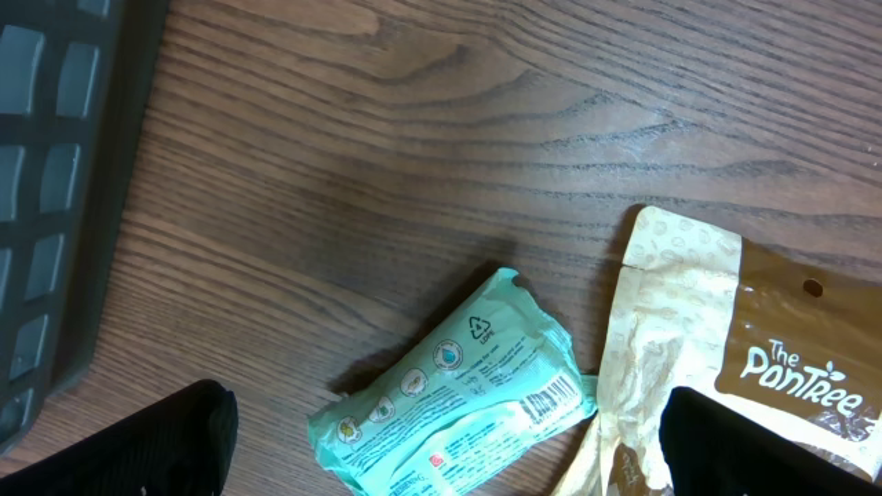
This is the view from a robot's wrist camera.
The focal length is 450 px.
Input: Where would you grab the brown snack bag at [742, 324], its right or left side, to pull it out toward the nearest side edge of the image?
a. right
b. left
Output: a
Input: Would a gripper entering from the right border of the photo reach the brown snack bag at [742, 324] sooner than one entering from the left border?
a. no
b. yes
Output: b
